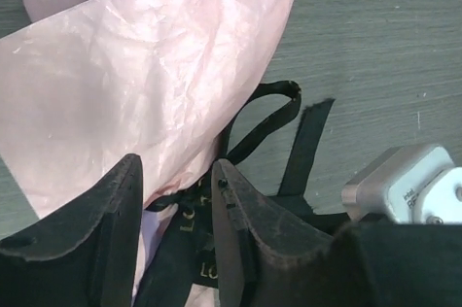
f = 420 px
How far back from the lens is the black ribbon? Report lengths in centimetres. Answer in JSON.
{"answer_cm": 24.0}
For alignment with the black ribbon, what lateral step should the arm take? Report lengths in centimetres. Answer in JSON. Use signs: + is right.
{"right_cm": 0.3}
